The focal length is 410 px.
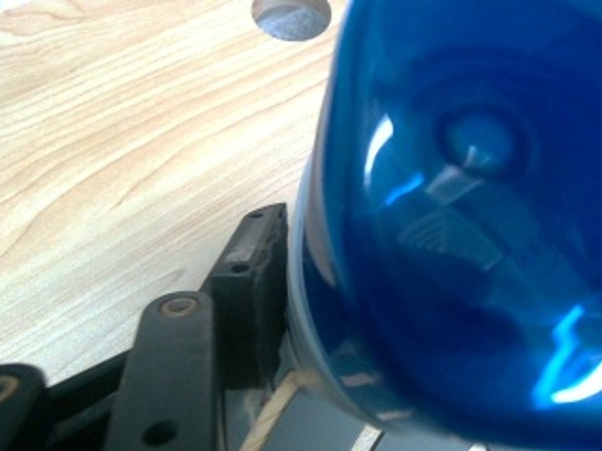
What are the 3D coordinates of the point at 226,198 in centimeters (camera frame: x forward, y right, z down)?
(20.9, -3.7, -1.4)

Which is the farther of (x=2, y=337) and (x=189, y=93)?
(x=189, y=93)

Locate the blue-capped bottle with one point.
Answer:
(508, 226)

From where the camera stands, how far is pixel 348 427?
17.1cm

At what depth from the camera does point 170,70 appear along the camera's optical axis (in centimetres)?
23.6

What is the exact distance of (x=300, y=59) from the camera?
0.24m

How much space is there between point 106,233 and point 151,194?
0.03 metres

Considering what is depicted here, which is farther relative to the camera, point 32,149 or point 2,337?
point 32,149

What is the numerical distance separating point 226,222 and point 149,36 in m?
0.13

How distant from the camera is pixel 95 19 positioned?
24.7cm

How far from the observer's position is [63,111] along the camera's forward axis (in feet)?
0.73

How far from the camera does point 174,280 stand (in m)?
0.19

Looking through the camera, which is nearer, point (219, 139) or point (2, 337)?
point (2, 337)

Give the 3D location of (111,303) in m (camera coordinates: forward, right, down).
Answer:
(0.189, -0.084, 0.035)

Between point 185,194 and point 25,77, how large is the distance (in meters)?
0.11

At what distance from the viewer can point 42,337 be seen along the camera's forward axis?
0.18 m

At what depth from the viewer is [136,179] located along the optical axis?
0.21 meters

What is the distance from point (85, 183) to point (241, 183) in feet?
0.25
